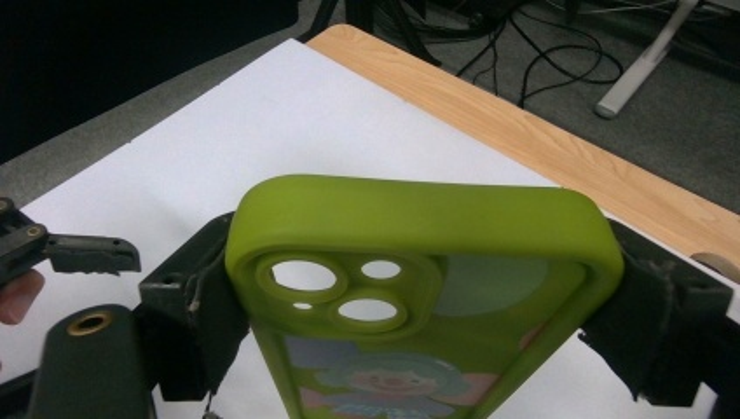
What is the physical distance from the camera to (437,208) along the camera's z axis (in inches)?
2.67

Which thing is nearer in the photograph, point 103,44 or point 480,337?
point 480,337

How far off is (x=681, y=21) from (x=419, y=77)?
1.313 meters

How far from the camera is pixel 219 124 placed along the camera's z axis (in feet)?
1.428

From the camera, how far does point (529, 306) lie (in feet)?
0.263

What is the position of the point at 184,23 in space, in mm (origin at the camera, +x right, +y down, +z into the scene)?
(-558, -557, 1134)

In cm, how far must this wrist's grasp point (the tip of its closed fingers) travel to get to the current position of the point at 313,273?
23.5

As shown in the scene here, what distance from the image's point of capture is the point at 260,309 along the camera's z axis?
83 millimetres

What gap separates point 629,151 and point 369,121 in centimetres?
116.2

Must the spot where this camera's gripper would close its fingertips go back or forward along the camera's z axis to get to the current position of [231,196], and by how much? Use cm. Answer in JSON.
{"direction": "forward", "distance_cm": 27.0}

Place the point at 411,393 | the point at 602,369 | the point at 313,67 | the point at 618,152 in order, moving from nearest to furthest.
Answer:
the point at 411,393
the point at 602,369
the point at 313,67
the point at 618,152

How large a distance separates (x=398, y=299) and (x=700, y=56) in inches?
76.42

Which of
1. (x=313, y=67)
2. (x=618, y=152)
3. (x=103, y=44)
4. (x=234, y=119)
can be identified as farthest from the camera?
(x=618, y=152)

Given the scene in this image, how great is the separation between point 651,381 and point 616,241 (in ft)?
0.083

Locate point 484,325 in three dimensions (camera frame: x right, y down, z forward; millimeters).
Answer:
(26, 27, 86)

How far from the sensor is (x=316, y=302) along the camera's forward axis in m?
0.081

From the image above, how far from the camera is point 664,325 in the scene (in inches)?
2.48

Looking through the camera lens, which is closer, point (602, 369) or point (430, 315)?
point (430, 315)

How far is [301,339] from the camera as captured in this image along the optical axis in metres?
0.092

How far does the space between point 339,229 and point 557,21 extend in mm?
1890

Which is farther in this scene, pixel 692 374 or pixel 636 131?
pixel 636 131

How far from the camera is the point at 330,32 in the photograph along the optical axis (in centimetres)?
56.2

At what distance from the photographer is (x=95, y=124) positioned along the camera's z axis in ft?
4.162

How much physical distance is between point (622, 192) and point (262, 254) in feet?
1.437

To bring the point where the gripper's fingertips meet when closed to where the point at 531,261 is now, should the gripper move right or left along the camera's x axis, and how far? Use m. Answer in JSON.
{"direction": "right", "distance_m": 0.021}

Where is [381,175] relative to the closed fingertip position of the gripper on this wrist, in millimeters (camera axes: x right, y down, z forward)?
(4, -41, 279)

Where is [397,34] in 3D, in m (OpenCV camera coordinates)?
(0.111, -0.697, 1.510)
